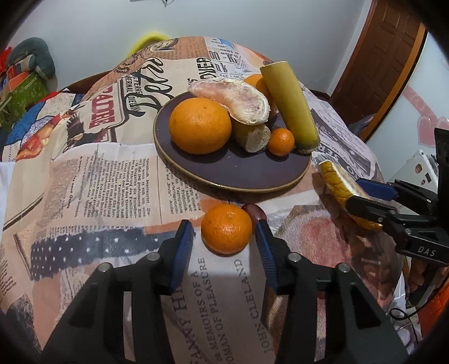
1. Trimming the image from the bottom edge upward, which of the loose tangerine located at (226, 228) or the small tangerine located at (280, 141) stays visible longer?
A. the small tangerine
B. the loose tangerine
A. the small tangerine
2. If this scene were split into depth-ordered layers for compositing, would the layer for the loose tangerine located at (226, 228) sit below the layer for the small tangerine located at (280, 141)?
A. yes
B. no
B. no
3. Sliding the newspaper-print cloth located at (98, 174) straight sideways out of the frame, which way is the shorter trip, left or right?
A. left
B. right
A. left
